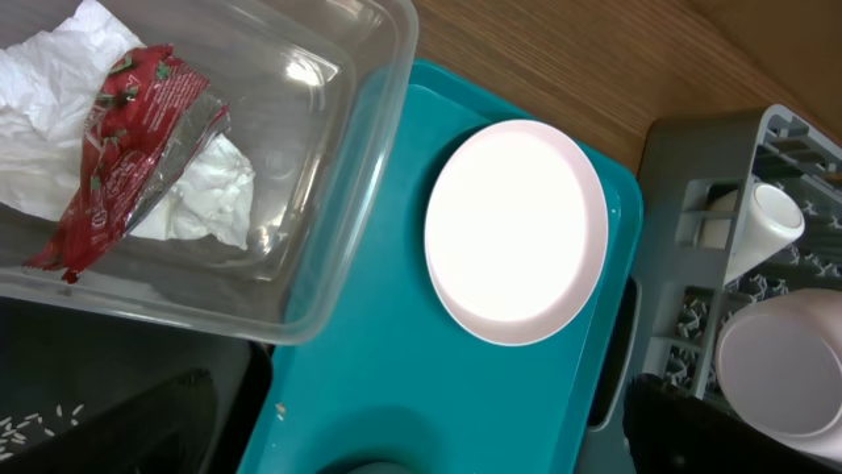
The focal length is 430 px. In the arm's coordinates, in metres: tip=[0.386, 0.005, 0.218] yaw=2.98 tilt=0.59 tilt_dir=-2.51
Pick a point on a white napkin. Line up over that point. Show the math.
White napkin: pixel (54, 66)
Going straight down, the gripper lands at: (310, 292)
Error right in the picture ≈ -0.116 m
Error up in the picture ≈ 0.112 m
Picture right, in the arm's axes = (cos(yaw), sin(yaw)) = (cos(2.98), sin(2.98)) = (-0.987, 0.161)
Picture up, in the arm's axes = (-sin(yaw), cos(yaw)) = (-0.161, -0.987)
Move = error right · picture right + error up · picture up = -0.116 · (-0.987, 0.161) + 0.112 · (-0.161, -0.987) = (0.096, -0.129) m
New position = tip + move = (0.386, 0.005) + (0.096, -0.129) = (0.482, -0.124) m
Distance to move = √(0.096² + (-0.129)²) = 0.161 m
Lined up to begin with (within 0.02 m)? 0.161 ≥ 0.02, so no
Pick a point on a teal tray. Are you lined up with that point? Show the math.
Teal tray: pixel (401, 393)
Going straight down, the gripper lands at: (310, 292)
Error right in the picture ≈ 0.090 m
Error up in the picture ≈ -0.105 m
Picture right, in the arm's axes = (cos(yaw), sin(yaw)) = (cos(2.98), sin(2.98)) = (-0.987, 0.161)
Picture up, in the arm's axes = (-sin(yaw), cos(yaw)) = (-0.161, -0.987)
Move = error right · picture right + error up · picture up = 0.090 · (-0.987, 0.161) + (-0.105) · (-0.161, -0.987) = (-0.072, 0.118) m
New position = tip + move = (0.386, 0.005) + (-0.072, 0.118) = (0.314, 0.123) m
Distance to move = √((-0.072)² + 0.118²) = 0.138 m
Lined up (within 0.02 m)? 0.138 ≥ 0.02, so no
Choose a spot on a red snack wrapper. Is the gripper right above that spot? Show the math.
Red snack wrapper: pixel (155, 117)
Going straight down, the gripper lands at: (310, 292)
Error right in the picture ≈ -0.070 m
Error up in the picture ≈ 0.085 m
Picture right, in the arm's axes = (cos(yaw), sin(yaw)) = (cos(2.98), sin(2.98)) = (-0.987, 0.161)
Picture up, in the arm's axes = (-sin(yaw), cos(yaw)) = (-0.161, -0.987)
Move = error right · picture right + error up · picture up = -0.070 · (-0.987, 0.161) + 0.085 · (-0.161, -0.987) = (0.055, -0.095) m
New position = tip + move = (0.386, 0.005) + (0.055, -0.095) = (0.441, -0.090) m
Distance to move = √(0.055² + (-0.095)²) = 0.110 m
Lined up (within 0.02 m)? 0.110 ≥ 0.02, so no
